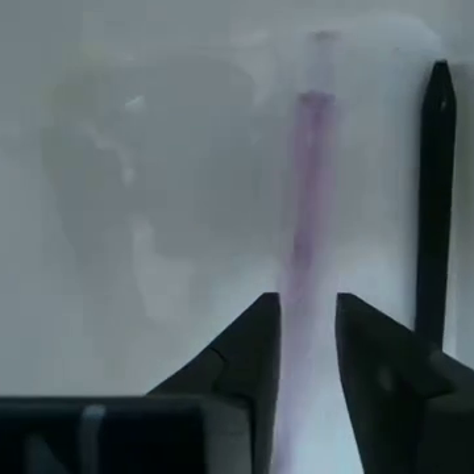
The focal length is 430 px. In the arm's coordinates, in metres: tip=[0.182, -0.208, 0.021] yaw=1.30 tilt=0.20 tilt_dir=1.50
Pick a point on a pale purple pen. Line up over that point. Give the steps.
Pale purple pen: pixel (315, 103)
Spot straight below the gripper: (289, 271)
Offset right in the picture ≈ 0.009 m
Offset up in the picture ≈ 0.051 m
Picture right, in the arm's axes = (cos(yaw), sin(yaw)) = (cos(1.30), sin(1.30)) = (0.267, 0.964)
Picture up, in the arm's axes = (-sin(yaw), cos(yaw)) = (-0.964, 0.267)
Move = offset right × picture right + offset up × picture up = 0.009 × (0.267, 0.964) + 0.051 × (-0.964, 0.267) = (-0.047, 0.022) m
Goal = tip + move = (0.182, -0.208) + (-0.047, 0.022) = (0.135, -0.186) m
Length of the move = √((-0.047)² + 0.022²) = 0.052 m
Lined up to begin with (within 0.02 m)? 0.052 ≥ 0.02, so no
